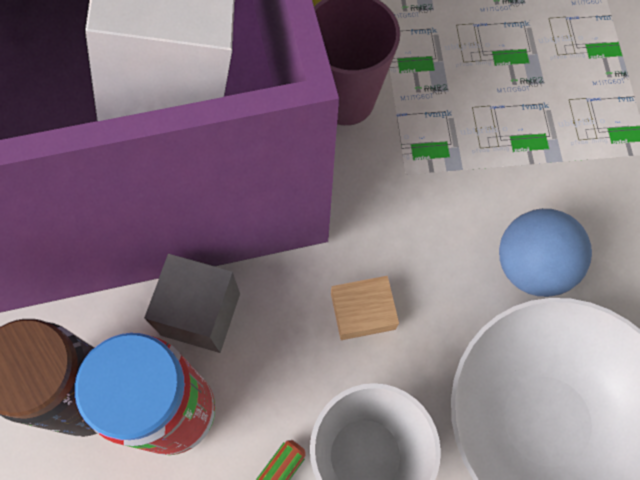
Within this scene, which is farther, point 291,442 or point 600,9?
point 600,9

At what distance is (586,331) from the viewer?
0.52m

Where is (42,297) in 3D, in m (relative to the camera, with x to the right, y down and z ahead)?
(-0.210, 0.044, 0.533)

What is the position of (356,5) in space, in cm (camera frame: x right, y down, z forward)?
(2.8, -18.0, 54.0)

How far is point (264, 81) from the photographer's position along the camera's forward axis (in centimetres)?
61.2

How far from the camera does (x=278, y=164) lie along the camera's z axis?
0.41 m

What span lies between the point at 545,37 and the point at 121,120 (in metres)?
0.43

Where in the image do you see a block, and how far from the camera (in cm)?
(193, 303), 48.7 cm

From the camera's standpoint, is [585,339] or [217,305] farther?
[585,339]

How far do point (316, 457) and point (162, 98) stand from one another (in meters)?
0.23

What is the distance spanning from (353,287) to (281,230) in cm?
7.0

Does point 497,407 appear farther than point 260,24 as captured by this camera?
No

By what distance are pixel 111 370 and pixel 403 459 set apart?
22.0 cm

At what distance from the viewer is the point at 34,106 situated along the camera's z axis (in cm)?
60.1

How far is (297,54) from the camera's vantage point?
377 mm

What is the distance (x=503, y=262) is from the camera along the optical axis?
52.6 centimetres

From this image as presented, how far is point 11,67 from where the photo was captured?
0.61 metres

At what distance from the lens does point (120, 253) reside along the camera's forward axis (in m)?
0.49
